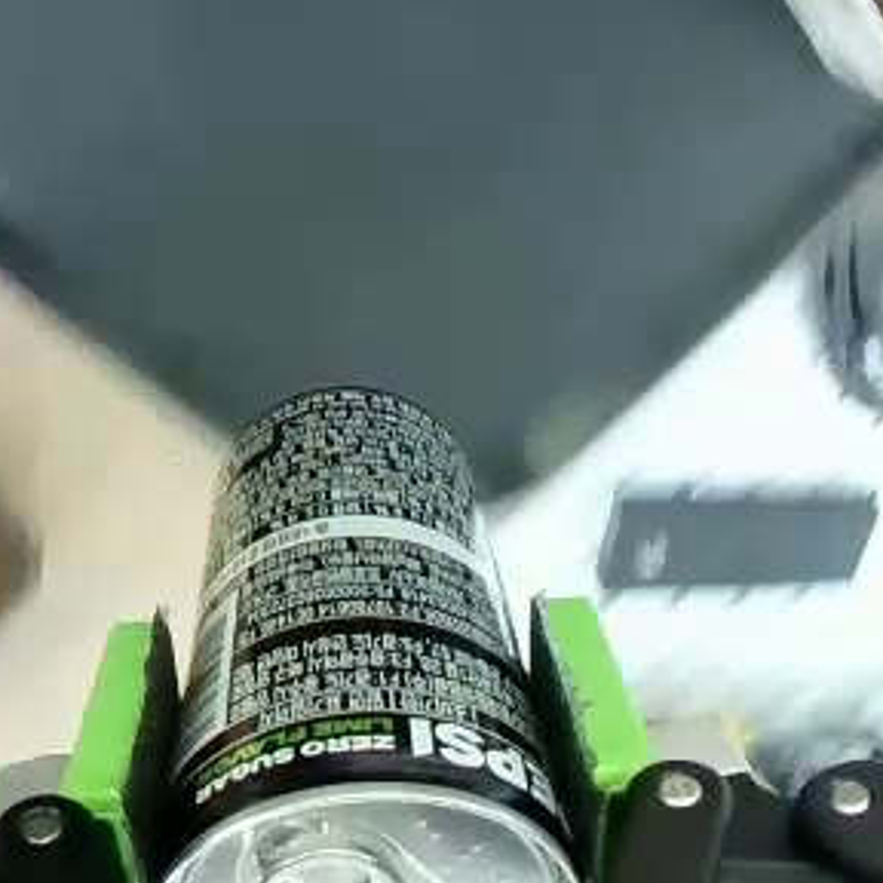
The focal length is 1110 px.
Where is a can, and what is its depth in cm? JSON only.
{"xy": [375, 869], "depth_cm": 10.6}
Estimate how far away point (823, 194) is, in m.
0.302
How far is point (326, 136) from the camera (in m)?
0.286
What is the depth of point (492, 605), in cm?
14.2
